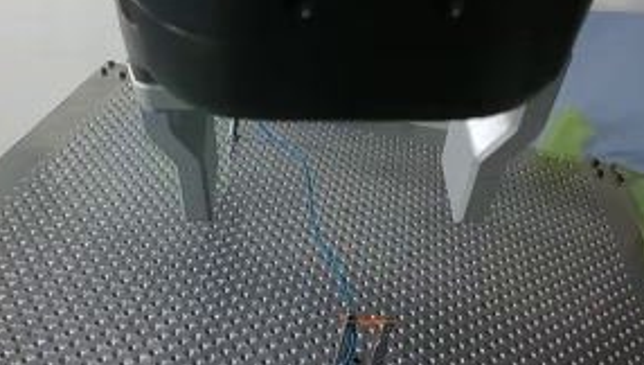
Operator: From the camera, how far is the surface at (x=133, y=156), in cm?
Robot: 87.3
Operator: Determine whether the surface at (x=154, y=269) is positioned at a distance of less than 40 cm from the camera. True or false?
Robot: False
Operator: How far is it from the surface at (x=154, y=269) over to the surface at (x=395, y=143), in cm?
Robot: 45.0
